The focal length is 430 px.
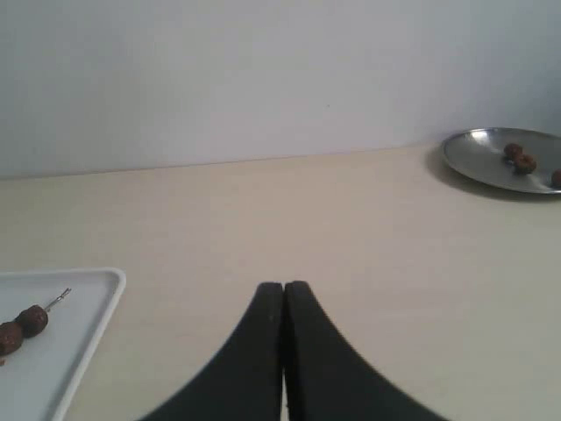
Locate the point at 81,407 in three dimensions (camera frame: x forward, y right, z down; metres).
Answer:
(0.322, -0.146, 0.158)

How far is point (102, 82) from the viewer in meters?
0.620

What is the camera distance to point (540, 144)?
2.056ft

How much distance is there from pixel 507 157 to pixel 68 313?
1.922ft

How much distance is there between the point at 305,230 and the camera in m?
0.507

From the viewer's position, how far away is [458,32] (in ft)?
1.967

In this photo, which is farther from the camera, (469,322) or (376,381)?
(469,322)

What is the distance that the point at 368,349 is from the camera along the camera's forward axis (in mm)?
354

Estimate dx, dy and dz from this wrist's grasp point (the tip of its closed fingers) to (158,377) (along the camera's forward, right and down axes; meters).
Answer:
(0.222, -0.096, 0.111)

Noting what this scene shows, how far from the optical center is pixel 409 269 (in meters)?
0.435

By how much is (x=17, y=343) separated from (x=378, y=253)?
0.345m

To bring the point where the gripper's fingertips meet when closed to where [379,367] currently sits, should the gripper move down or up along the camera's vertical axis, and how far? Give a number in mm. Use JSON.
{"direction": "down", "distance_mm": 101}

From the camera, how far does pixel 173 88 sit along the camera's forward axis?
62.7cm

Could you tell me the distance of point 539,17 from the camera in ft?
1.945

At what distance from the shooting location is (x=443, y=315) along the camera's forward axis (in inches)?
14.99

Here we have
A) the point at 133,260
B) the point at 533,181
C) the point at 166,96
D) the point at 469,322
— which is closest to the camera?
the point at 469,322

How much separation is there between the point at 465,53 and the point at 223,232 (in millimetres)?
423

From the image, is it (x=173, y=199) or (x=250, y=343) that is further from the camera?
(x=173, y=199)

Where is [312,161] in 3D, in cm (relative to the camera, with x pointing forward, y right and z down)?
(67.1, 5.2, -4.9)

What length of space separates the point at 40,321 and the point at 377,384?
392mm

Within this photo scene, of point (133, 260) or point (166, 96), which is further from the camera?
point (166, 96)

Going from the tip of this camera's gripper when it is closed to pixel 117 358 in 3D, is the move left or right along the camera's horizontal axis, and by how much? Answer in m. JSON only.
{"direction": "left", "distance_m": 0.135}

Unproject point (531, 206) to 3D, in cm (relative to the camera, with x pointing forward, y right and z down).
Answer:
(52.3, 30.3, 1.6)

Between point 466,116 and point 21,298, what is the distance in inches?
24.86

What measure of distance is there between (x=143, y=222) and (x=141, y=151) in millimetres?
171

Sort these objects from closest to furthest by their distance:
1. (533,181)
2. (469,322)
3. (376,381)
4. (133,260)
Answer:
(376,381), (469,322), (133,260), (533,181)

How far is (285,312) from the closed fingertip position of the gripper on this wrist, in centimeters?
2.3
